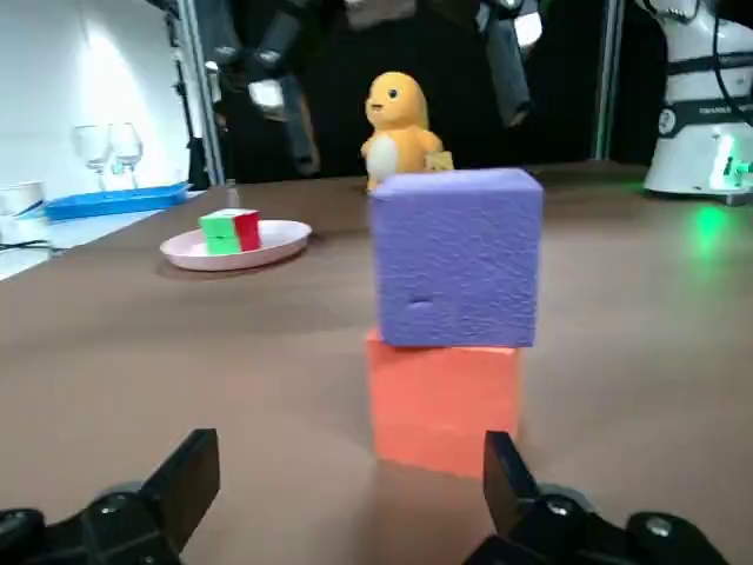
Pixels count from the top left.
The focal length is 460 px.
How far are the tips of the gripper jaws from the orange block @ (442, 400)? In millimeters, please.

49

